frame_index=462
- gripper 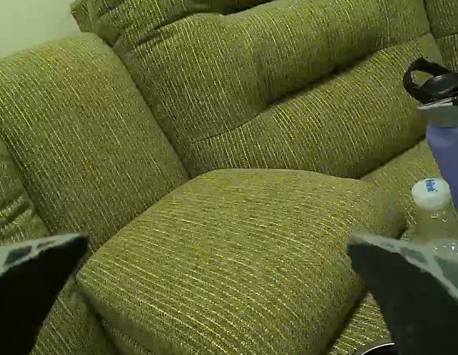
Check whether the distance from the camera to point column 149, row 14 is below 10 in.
no
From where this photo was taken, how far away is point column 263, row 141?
30.3 in
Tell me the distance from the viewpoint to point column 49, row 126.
26.0 in
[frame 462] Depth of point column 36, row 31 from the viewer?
36.1 in
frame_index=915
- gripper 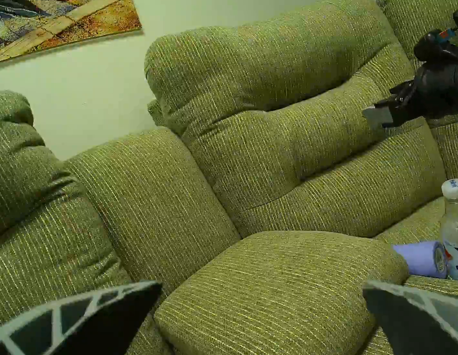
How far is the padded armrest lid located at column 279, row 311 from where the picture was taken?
15.6 in
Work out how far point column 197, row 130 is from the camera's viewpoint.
30.9 in
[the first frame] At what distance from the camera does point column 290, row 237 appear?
17.9 in
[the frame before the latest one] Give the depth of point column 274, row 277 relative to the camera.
16.2 in
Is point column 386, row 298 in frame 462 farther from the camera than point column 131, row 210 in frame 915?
no
